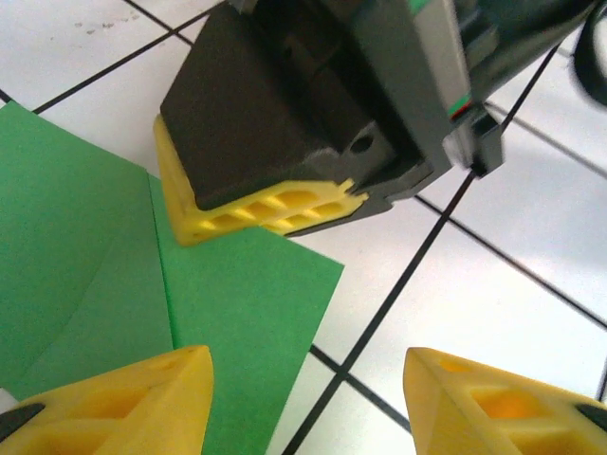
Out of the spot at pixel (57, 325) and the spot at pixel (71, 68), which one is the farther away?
Looks like the spot at pixel (71, 68).
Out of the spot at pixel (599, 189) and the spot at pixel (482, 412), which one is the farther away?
Looks like the spot at pixel (599, 189).
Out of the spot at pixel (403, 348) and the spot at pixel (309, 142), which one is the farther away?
Looks like the spot at pixel (403, 348).
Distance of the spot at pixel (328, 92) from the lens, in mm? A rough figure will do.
I'd say 81 mm.
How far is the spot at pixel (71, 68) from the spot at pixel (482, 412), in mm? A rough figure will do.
About 250 mm, straight-line.
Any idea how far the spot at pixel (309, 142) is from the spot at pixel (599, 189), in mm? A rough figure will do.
It's about 235 mm.
